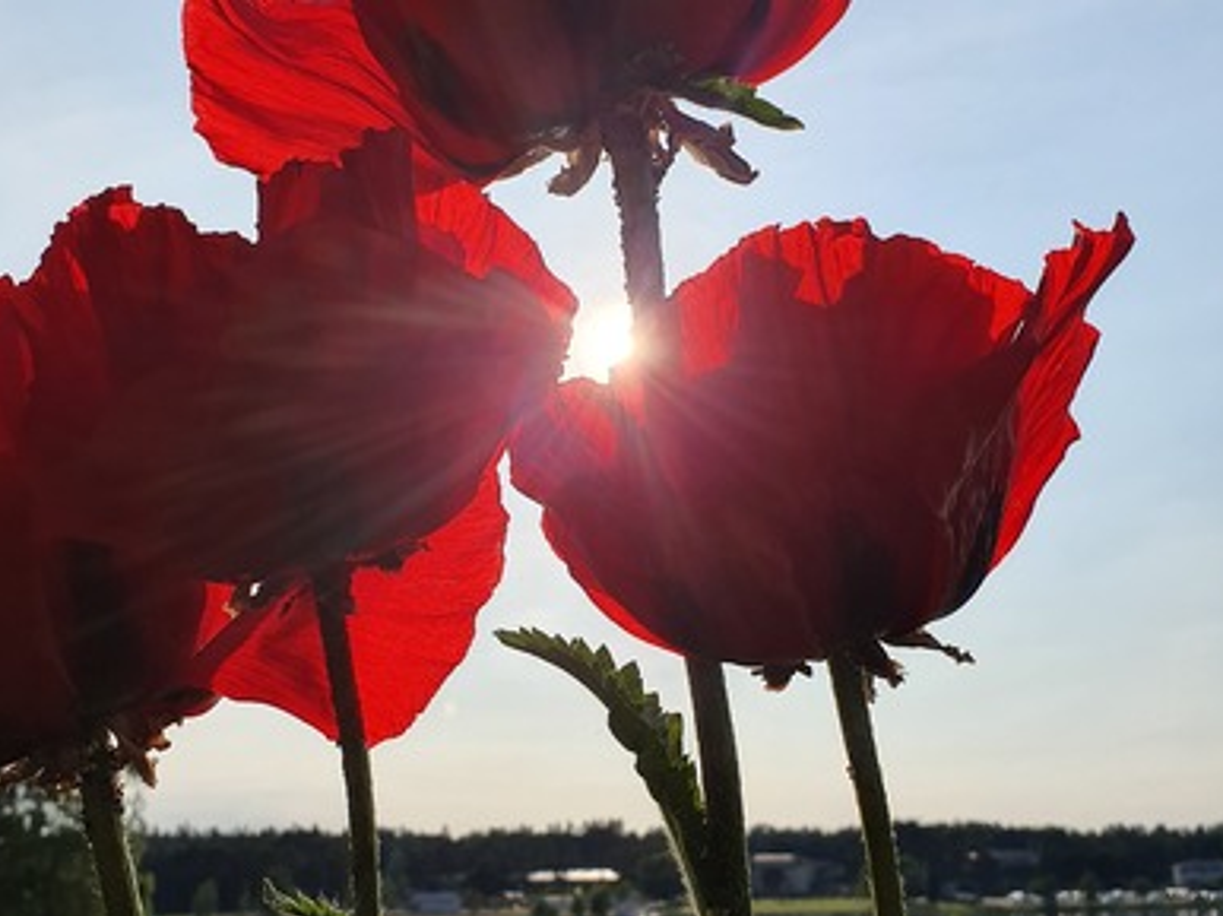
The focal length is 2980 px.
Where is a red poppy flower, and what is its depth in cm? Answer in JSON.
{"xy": [261, 372], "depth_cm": 56.1}
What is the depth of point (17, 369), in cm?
59.4
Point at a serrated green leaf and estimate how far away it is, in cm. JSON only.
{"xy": [632, 730], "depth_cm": 58.5}
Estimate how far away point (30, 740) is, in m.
0.602
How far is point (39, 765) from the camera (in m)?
0.596
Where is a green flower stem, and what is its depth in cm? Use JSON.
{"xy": [730, 879], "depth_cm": 57.8}
